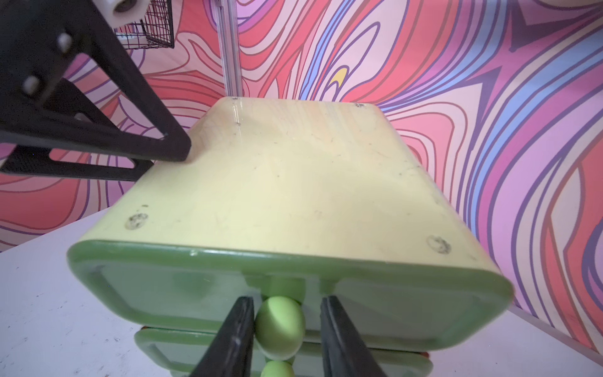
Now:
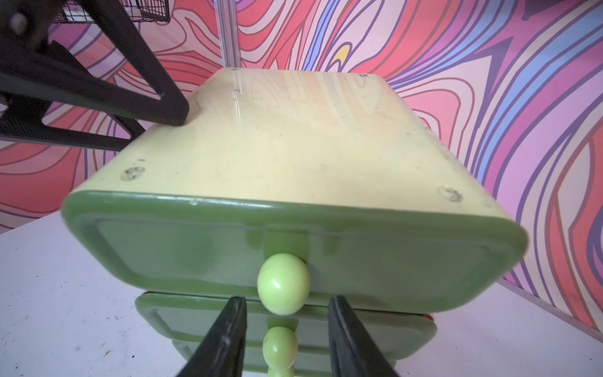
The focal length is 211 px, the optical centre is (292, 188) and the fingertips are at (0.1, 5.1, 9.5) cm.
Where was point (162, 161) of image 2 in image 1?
[164, 206]
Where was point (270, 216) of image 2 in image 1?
[267, 266]
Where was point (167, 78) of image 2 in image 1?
[170, 118]
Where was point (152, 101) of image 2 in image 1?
[155, 141]
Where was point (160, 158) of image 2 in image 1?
[162, 204]
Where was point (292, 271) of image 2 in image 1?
[288, 313]
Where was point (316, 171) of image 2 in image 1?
[311, 219]
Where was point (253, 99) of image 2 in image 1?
[253, 133]
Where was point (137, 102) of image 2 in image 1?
[140, 144]
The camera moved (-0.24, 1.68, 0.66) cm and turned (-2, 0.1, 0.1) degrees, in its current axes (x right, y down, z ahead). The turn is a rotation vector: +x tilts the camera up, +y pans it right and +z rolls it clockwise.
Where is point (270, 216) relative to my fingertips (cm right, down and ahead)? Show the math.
Match in image 1: (267, 266)
Lens distortion: small, but non-square pixels can throw off triangulation
Depth ≈ 8.3 cm
Right of the camera = (x - centre x) × depth / focal length = (270 - 292) × 8.3 / 211 = -0.9 cm
Down from the camera = (y - centre y) × depth / focal length = (216 - 188) × 8.3 / 211 = 1.1 cm
From the fingertips = (right, down, depth) - fingertips = (-0.9, 1.1, 8.3) - (0.1, 5.1, 9.5) = (-1.0, -4.0, -1.2) cm
Is that point where the fingertips would close? no
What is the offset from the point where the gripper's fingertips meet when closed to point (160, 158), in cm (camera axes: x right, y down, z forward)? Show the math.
Match in image 1: (162, 204)
Lens distortion: small, but non-square pixels can throw off triangulation
Depth ≈ 10.2 cm
Right of the camera ≈ -6.4 cm
Down from the camera ≈ -1.3 cm
From the fingertips = (right, down, depth) - fingertips = (-6.4, -1.3, 10.2) - (0.1, 5.1, 9.5) = (-6.5, -6.4, 0.7) cm
Is that point where the fingertips would close? no
